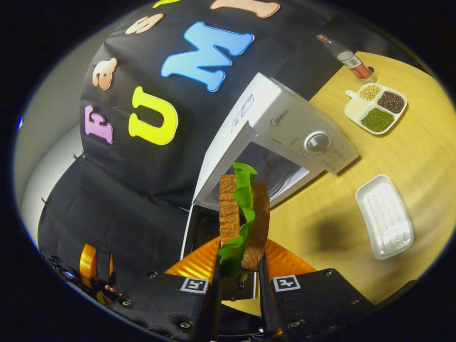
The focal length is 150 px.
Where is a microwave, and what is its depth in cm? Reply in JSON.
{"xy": [278, 136], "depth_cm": 21.8}
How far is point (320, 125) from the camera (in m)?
0.197
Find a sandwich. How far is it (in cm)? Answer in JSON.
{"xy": [244, 194], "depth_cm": 10.8}
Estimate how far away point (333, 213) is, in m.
0.272
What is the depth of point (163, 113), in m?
0.561
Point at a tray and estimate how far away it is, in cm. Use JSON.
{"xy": [356, 106], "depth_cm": 25.8}
